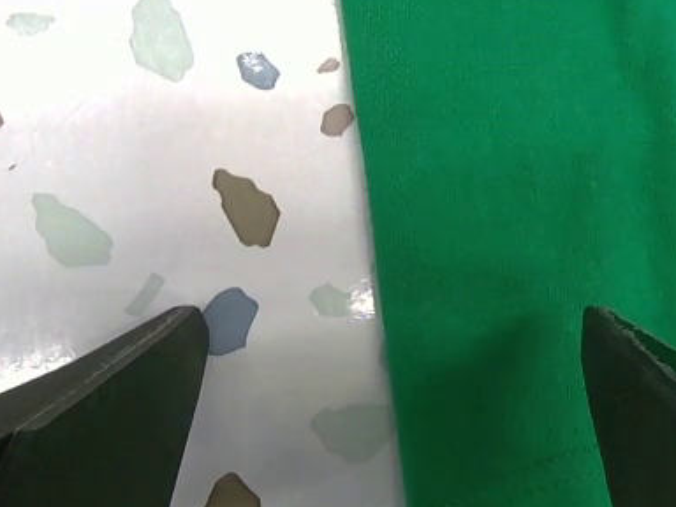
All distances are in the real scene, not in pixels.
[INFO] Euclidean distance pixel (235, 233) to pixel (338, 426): 0.052 m
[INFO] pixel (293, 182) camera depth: 0.159 m
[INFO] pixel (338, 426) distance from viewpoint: 0.166 m
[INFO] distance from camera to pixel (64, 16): 0.148 m
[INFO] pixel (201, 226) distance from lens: 0.157 m
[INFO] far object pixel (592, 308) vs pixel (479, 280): pixel (479, 280)
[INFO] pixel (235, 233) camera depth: 0.158 m
